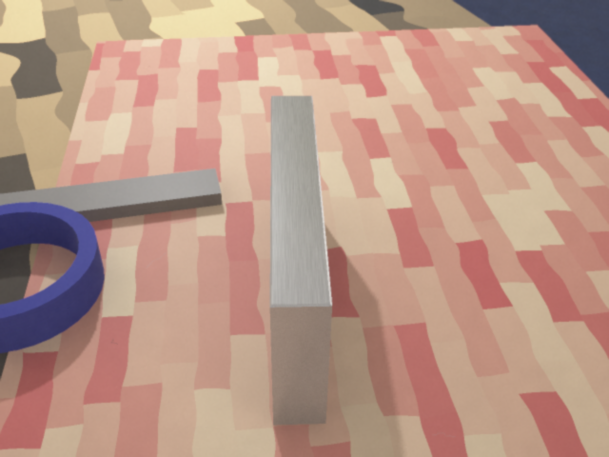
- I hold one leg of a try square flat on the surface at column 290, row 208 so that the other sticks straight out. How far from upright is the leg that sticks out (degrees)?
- 0 deg.
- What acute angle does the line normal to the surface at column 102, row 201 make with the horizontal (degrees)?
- 90 deg.
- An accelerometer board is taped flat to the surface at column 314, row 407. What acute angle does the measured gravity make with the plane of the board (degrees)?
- 0 deg.
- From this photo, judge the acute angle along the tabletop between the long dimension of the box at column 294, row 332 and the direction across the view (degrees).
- 88 deg.
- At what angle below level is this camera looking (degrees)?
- 39 deg.
